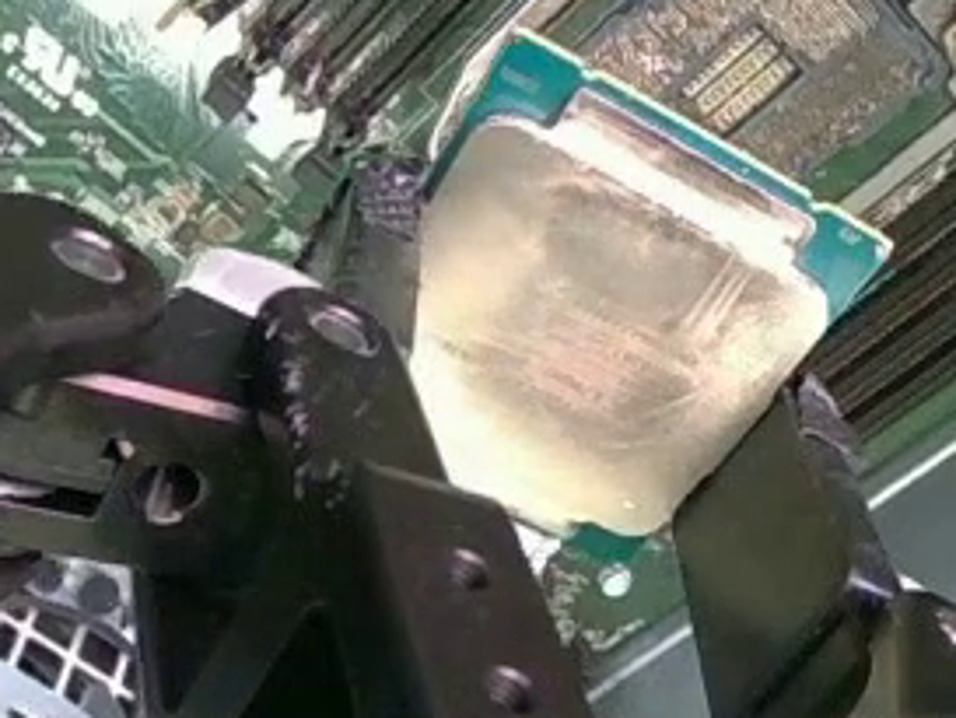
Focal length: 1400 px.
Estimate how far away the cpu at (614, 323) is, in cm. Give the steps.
True size ≈ 4.2 cm
Opposite edges: (421, 213), (761, 408)
Size in the image = √((761 - 421)² + (408 - 213)²) = 392 px
Distance = focal length · true size / size in the image = 1400 · 4.2 / 392 = 15.0 cm
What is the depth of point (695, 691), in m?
0.313
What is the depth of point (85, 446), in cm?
10.3
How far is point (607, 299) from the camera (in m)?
0.142
